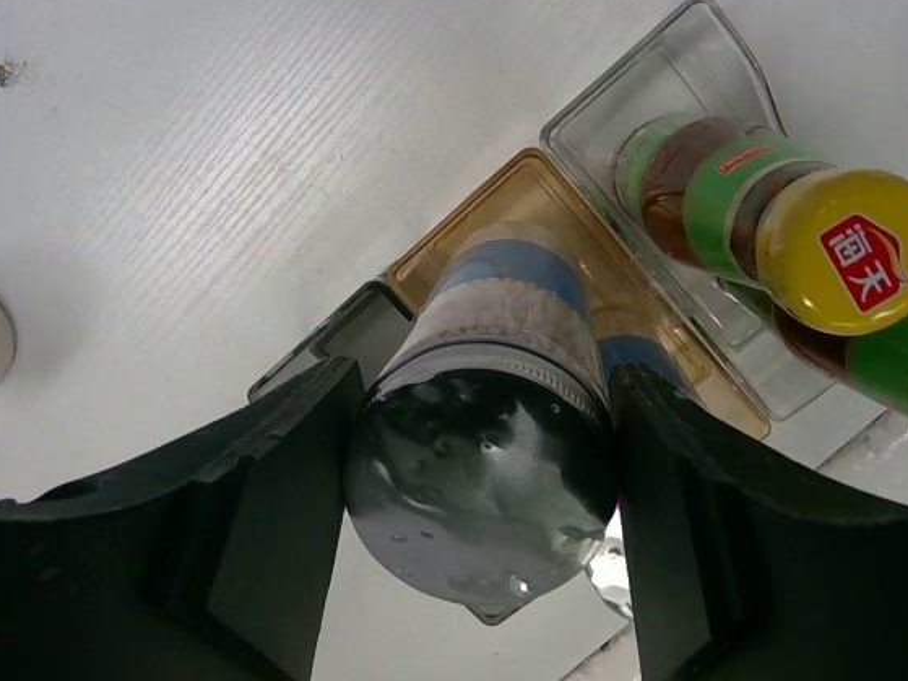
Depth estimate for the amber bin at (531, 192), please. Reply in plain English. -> The amber bin sits about 24.4 cm away.
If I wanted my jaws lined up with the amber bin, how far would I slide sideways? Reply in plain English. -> Maybe 1.5 cm to the right.
